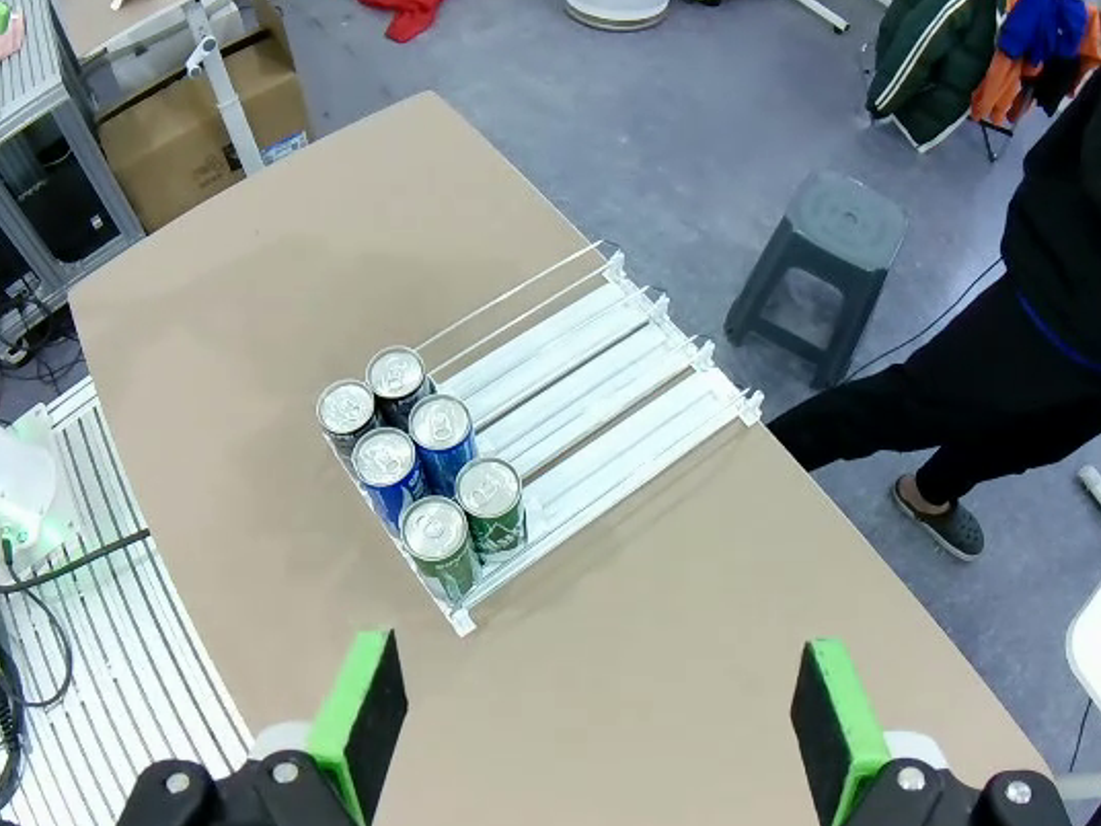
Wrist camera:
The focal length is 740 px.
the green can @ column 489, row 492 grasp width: 1.7 in
